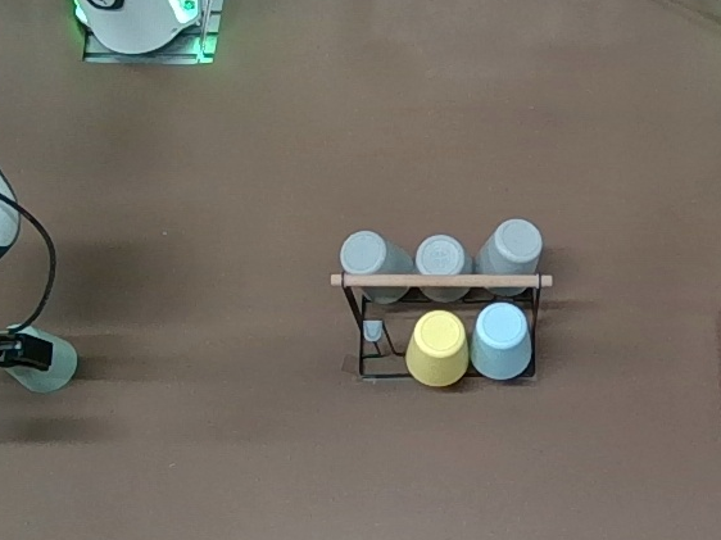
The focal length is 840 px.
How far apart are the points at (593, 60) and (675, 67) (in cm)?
12.5
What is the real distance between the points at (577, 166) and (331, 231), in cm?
36.6
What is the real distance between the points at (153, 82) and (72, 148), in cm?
15.3
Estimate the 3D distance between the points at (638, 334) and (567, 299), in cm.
10.6
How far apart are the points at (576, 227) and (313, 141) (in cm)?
40.4
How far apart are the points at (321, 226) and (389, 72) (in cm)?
26.9
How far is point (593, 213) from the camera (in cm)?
118.4
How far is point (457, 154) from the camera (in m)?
1.214
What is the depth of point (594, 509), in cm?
104.9
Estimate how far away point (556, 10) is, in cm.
128.3
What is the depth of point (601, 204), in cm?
118.8
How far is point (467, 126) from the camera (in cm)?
122.6
